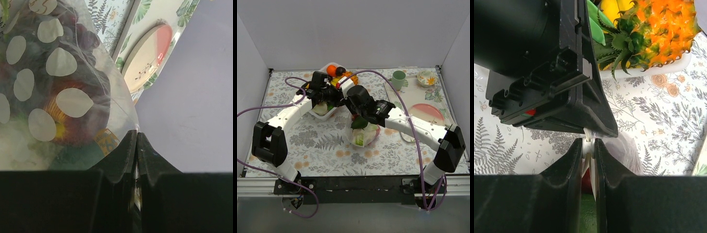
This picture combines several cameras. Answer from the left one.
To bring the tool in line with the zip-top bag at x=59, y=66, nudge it left.
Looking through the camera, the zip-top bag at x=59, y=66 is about 17.4 centimetres away.
